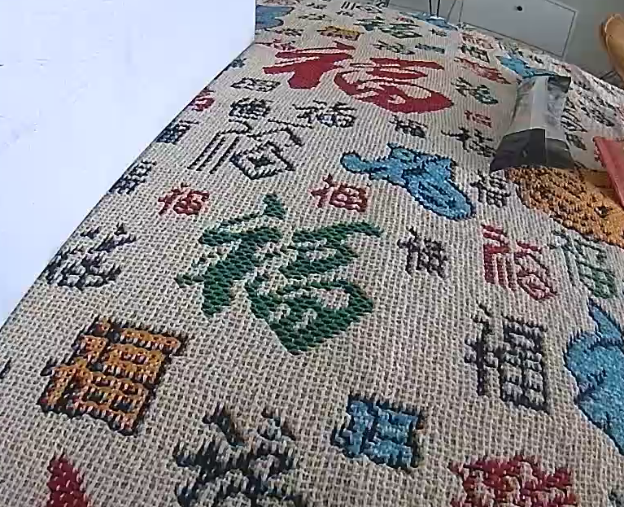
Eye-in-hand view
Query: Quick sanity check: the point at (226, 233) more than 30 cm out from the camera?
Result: no
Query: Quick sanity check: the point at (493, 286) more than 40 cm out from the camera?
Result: no
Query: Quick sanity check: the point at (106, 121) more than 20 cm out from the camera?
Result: no
